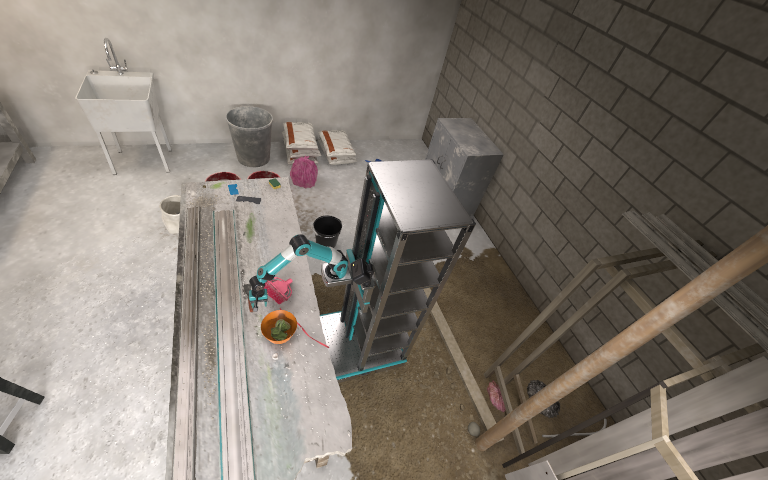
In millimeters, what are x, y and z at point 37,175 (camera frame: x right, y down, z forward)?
(-3509, -653, 3576)

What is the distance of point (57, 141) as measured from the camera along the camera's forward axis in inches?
152.54

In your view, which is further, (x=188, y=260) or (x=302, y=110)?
(x=302, y=110)

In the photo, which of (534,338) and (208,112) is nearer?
(534,338)

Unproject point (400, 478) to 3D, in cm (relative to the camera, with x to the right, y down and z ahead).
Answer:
(11.0, 159.6, 236.3)

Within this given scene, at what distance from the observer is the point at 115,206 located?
348.6 centimetres

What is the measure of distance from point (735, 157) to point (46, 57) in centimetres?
547.0

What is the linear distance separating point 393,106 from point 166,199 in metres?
3.042

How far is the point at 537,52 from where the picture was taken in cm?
319.0

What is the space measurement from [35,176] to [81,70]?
1.163 m

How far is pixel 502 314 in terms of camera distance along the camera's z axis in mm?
3441

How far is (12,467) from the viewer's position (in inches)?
80.86

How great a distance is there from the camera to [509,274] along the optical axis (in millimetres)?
3823

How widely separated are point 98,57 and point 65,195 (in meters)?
1.387

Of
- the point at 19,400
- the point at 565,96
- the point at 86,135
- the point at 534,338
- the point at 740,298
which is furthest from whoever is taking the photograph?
the point at 86,135

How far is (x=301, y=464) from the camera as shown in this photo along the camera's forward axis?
1643mm

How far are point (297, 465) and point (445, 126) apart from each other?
135.51 inches

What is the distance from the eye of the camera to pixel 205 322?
2.022 m

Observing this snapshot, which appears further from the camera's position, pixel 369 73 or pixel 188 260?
pixel 369 73

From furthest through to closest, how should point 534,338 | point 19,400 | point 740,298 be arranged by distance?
point 534,338, point 19,400, point 740,298

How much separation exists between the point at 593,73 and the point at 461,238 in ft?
6.572

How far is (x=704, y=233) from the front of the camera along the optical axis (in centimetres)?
216.8

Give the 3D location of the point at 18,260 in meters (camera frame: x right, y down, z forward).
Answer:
(-3.026, 0.170, 2.923)
